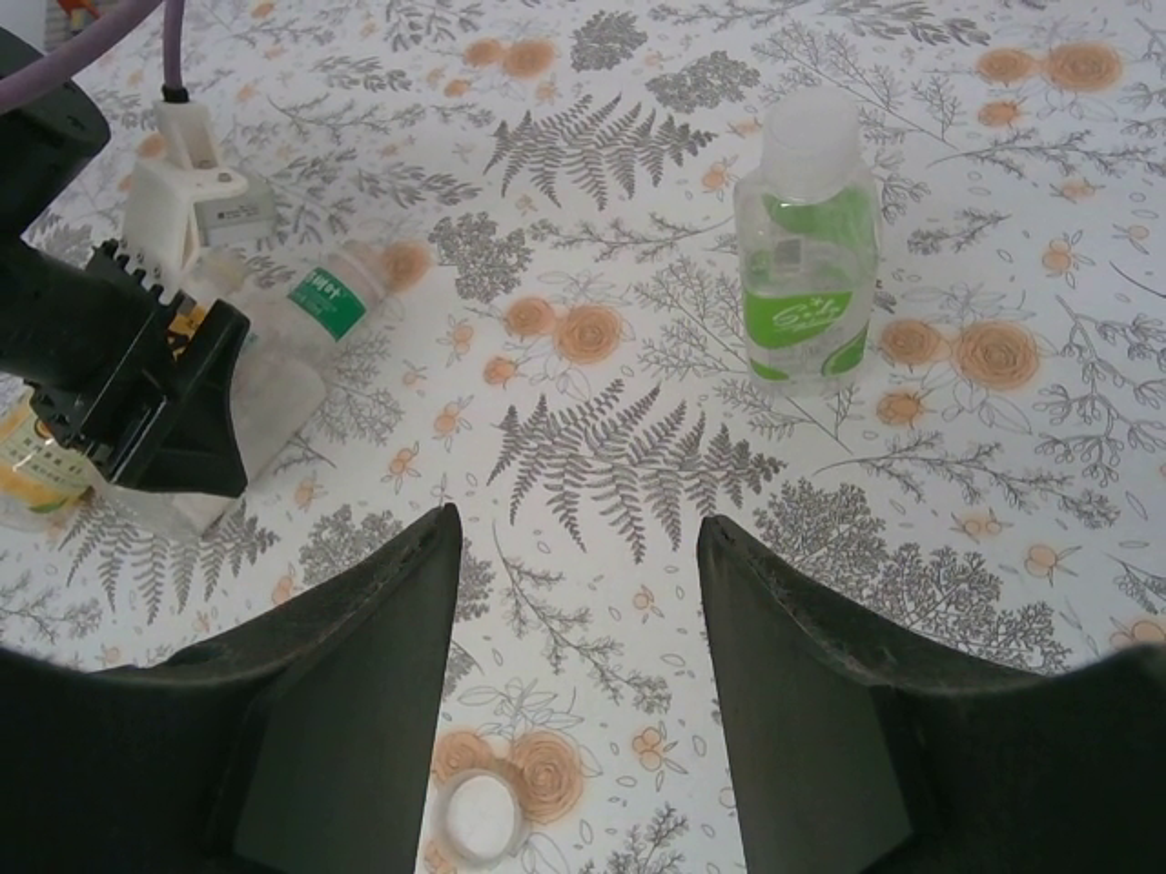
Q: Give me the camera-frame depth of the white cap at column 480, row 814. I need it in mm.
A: 331 millimetres, roughly.
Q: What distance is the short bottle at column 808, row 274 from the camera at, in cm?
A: It's 28 centimetres away.
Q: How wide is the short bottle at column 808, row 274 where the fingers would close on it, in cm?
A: Around 5 centimetres across.
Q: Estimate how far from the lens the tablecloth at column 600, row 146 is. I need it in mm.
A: Estimated at 481 millimetres.
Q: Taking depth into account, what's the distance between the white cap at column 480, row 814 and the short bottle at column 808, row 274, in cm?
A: I get 28 centimetres.
